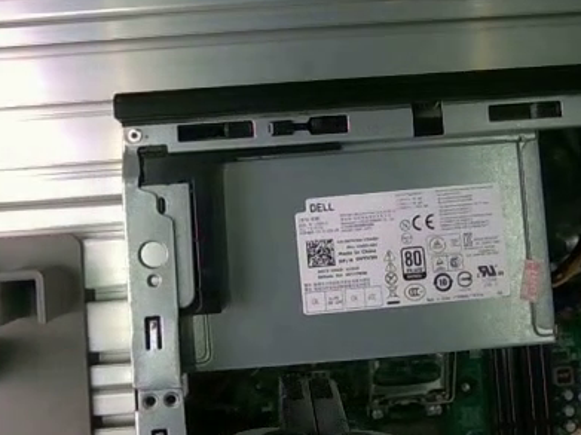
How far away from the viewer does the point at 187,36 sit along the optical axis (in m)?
0.372

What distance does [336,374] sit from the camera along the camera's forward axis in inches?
14.11

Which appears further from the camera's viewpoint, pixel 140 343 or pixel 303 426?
pixel 140 343

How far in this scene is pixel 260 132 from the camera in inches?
8.16

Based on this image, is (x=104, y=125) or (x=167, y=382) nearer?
(x=167, y=382)

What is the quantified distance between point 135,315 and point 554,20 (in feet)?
1.104

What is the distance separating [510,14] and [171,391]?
32.4cm

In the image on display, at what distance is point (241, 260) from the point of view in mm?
217

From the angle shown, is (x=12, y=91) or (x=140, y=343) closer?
(x=140, y=343)

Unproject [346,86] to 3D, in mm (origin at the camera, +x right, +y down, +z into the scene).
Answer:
(20, -47, 209)

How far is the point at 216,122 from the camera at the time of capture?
20.6 centimetres

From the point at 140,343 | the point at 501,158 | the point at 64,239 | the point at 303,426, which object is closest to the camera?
the point at 303,426

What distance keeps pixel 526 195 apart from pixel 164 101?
0.452 feet

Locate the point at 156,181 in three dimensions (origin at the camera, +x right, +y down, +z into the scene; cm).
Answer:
(-4.7, -1.3, 20.3)

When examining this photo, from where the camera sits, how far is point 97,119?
369 millimetres

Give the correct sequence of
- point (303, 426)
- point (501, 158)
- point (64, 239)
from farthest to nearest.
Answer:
1. point (64, 239)
2. point (501, 158)
3. point (303, 426)

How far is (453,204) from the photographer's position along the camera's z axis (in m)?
0.221

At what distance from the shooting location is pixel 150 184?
20.3 centimetres

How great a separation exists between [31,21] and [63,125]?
0.072 meters

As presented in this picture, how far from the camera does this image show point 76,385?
366 millimetres

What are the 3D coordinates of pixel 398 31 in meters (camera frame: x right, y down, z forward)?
(0.071, -0.122, 0.380)

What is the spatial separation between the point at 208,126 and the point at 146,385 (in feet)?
0.299

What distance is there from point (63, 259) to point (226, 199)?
193 millimetres
